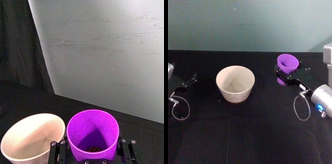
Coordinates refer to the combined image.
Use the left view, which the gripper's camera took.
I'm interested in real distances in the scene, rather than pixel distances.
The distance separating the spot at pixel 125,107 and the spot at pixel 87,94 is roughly 10.0 in.
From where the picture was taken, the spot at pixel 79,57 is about 32.0 in away.
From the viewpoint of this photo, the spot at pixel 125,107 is 30.9 in away.
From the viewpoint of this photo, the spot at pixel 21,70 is 35.3 in away.
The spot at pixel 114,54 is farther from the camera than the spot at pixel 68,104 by 6.8 in.
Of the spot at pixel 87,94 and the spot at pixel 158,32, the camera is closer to the spot at pixel 158,32.
